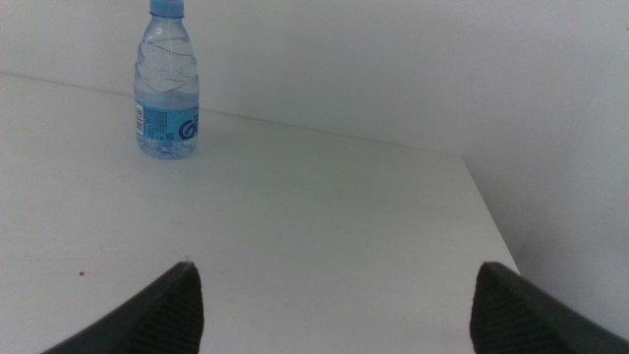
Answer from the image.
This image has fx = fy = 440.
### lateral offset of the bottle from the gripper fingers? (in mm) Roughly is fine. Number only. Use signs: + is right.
-161

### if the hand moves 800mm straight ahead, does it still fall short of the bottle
No

